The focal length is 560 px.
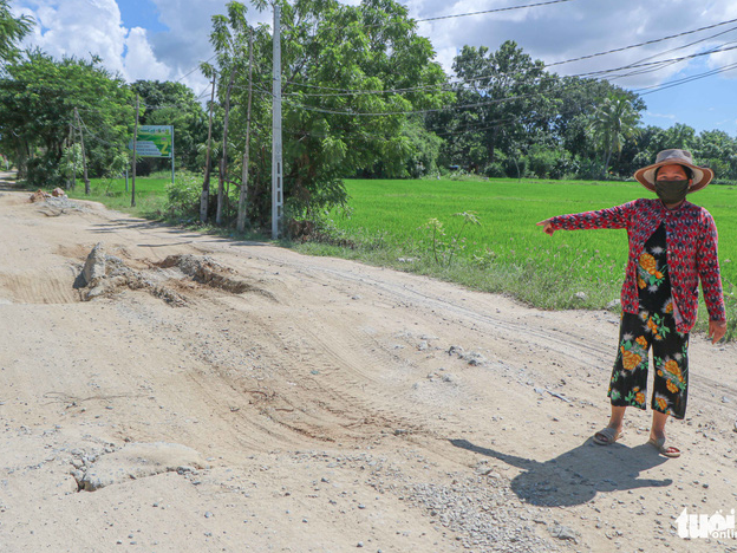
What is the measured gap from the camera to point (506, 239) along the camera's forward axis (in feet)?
43.7

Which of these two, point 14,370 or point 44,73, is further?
point 44,73

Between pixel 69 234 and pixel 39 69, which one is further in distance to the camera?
pixel 39 69

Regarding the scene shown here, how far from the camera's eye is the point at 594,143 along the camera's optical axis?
6675cm

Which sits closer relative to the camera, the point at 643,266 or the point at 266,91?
the point at 643,266

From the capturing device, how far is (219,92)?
55.8 feet

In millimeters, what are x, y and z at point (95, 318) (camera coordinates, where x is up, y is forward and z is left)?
(-484, 6438, 3161)

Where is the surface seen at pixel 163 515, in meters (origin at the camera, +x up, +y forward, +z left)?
(-1.19, 2.79, 1.02)

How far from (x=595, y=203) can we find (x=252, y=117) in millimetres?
19769

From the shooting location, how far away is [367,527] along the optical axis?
2.73 metres

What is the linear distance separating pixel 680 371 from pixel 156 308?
18.8 feet

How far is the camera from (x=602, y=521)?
2.78 metres

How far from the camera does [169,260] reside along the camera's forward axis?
31.3 ft

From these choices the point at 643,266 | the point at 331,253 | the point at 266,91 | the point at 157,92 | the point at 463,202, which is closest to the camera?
the point at 643,266

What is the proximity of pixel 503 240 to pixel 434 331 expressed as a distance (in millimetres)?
7727

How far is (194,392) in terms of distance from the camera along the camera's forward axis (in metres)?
4.84

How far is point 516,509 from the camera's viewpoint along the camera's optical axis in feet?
9.45

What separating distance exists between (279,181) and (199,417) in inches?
421

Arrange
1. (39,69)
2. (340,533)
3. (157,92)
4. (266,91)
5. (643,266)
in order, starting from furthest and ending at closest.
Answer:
(157,92) > (39,69) > (266,91) > (643,266) > (340,533)

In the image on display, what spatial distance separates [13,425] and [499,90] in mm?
66354

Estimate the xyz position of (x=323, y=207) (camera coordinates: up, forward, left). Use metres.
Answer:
(2.01, 16.12, 1.32)

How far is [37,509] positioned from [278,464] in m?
1.27

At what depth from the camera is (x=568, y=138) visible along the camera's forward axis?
7082cm
